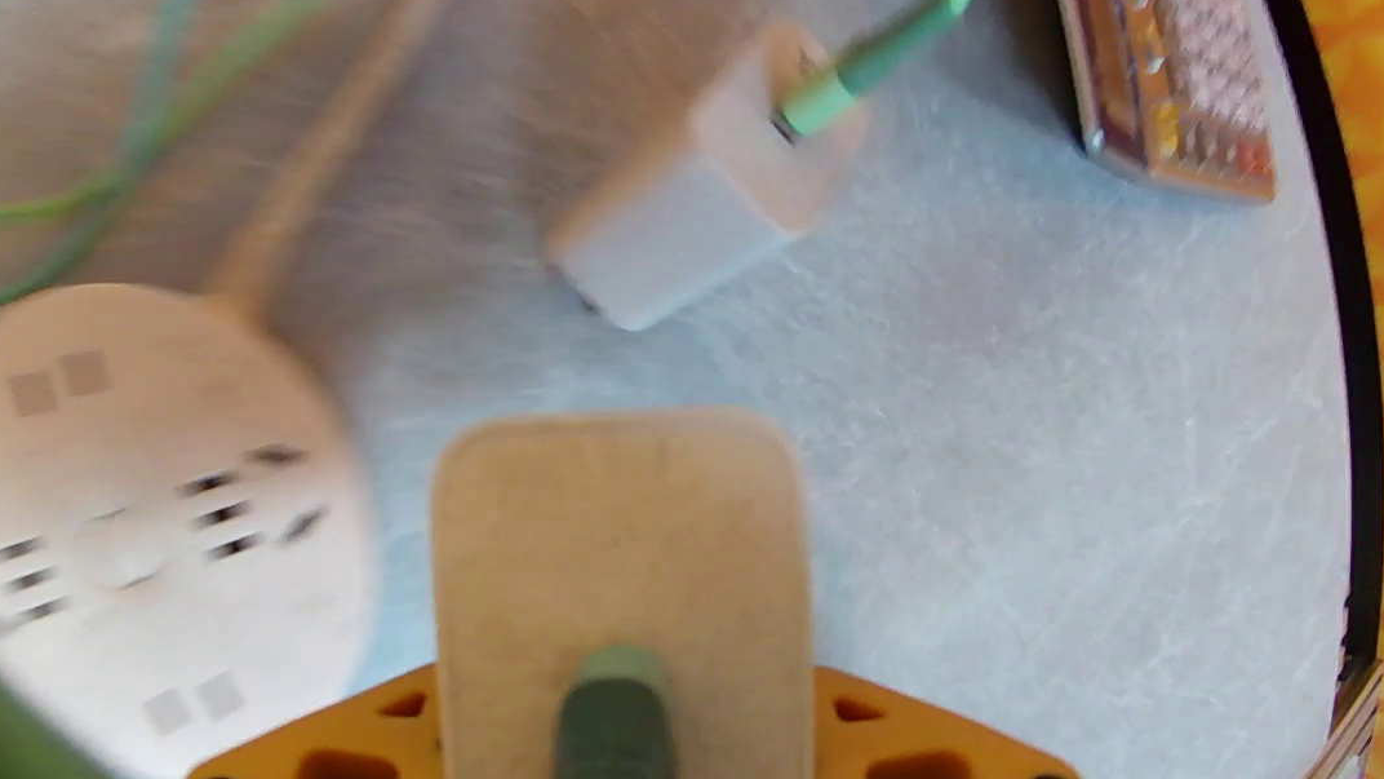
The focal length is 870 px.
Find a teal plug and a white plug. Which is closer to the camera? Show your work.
Teal plug: pixel (613, 748), depth ~ 5.6 cm
White plug: pixel (717, 191), depth ~ 14.3 cm
Depths: 5.6 < 14.3
Closer to the camera: teal plug
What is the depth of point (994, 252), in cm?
23.5
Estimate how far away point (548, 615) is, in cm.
6.7
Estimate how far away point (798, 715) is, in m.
0.064
